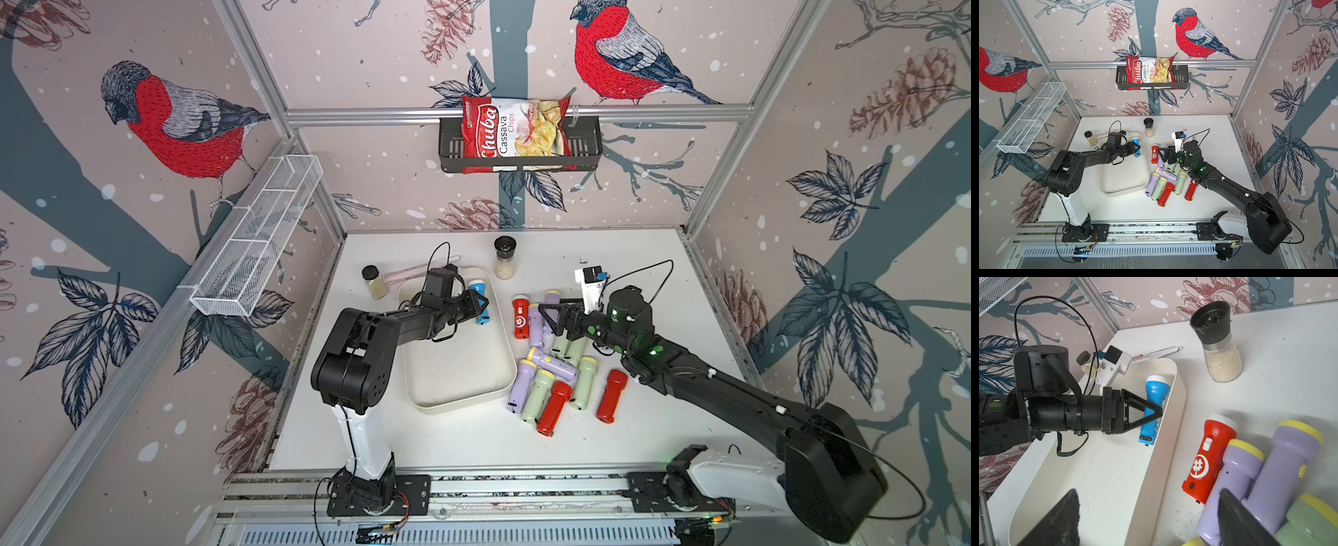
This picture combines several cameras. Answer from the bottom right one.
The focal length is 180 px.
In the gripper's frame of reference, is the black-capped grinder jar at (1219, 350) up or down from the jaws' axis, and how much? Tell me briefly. Just 8 millimeters up.
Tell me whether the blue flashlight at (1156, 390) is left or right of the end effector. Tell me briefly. From what I can see, right.
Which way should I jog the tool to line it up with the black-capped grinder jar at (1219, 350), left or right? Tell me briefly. Pretty sure it's right.
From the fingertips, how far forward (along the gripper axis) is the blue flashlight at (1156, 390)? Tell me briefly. Close to 234 millimeters.
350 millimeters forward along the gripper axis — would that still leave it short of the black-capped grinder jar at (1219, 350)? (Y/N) N
